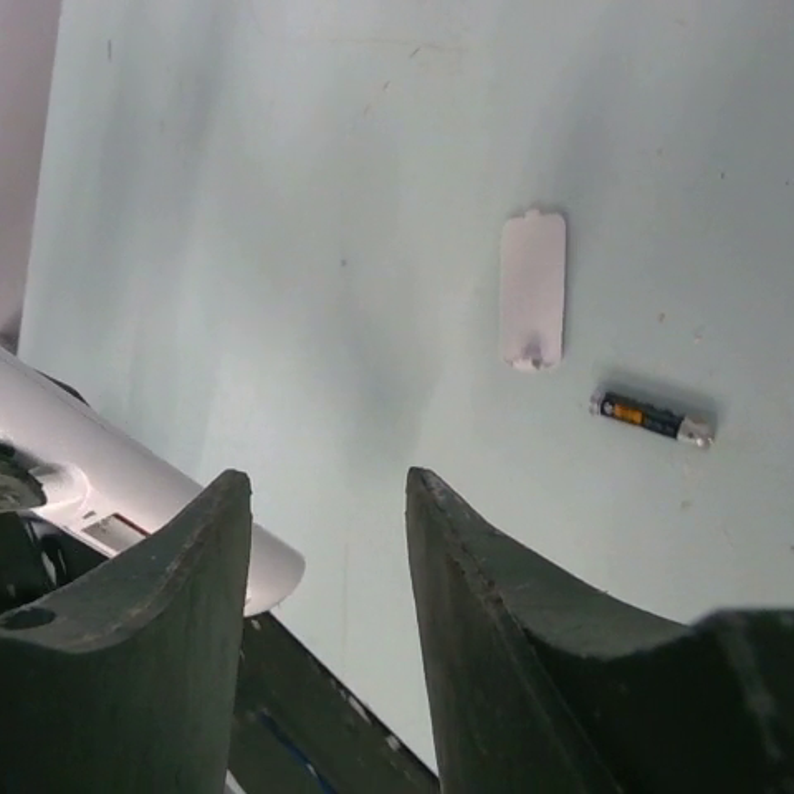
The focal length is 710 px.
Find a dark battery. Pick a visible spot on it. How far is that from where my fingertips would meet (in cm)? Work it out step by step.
Where the fingertips would meet: pixel (327, 482), depth ~ 14.9 cm
Dark battery: pixel (614, 406), depth ~ 25.7 cm
Forward = object depth - fingertip depth = 25.7 - 14.9 = 10.8 cm
Right of the fingertips ~ 10.4 cm
Down from the fingertips ~ -1.5 cm
Total distance = sqrt(forward**2 + right**2 + down**2) = sqrt(10.8**2 + 10.4**2 + (-1.5)**2) = 15.1 cm
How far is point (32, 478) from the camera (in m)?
0.187
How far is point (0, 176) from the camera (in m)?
0.631
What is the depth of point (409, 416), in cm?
33.3
